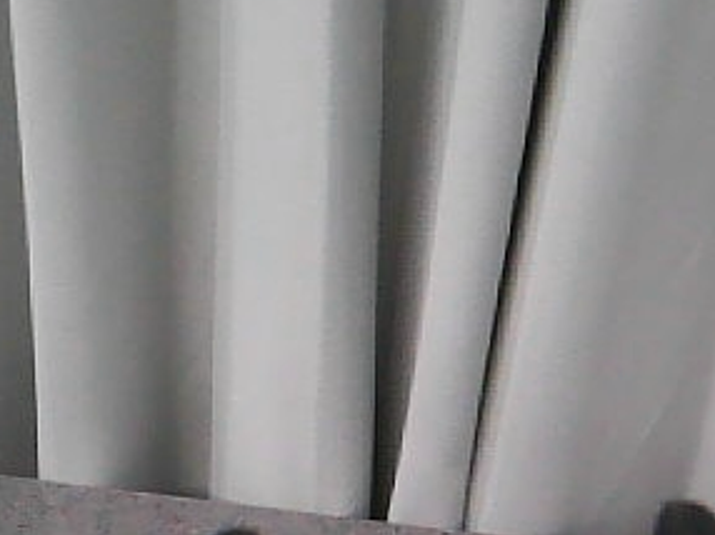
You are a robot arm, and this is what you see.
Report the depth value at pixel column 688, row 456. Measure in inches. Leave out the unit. 26.6
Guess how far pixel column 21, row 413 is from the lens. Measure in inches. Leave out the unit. 28.9
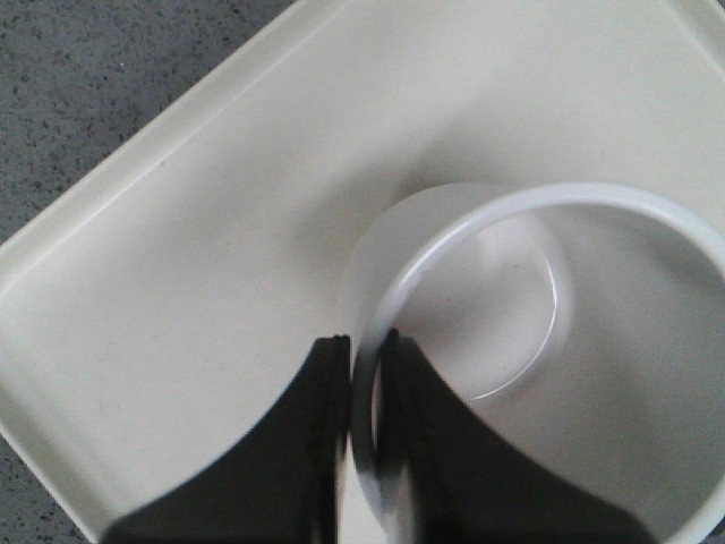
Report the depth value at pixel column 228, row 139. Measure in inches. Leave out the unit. 8.5
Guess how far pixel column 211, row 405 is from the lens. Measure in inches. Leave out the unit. 8.4
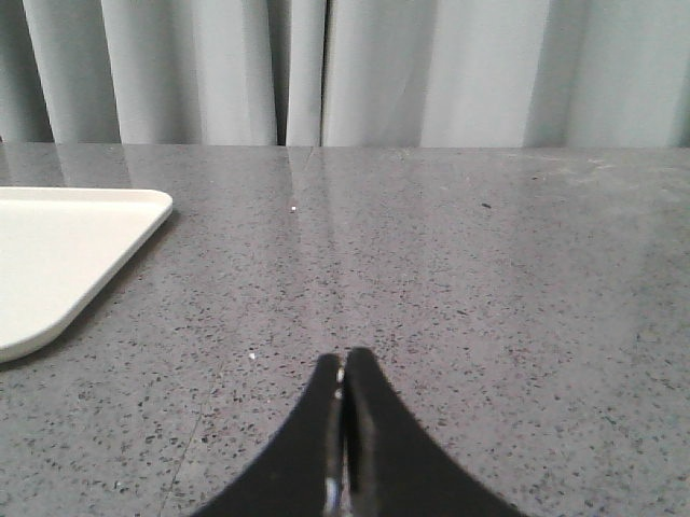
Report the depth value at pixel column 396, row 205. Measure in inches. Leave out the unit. 17.8
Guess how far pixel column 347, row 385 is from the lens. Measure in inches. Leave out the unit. 3.8
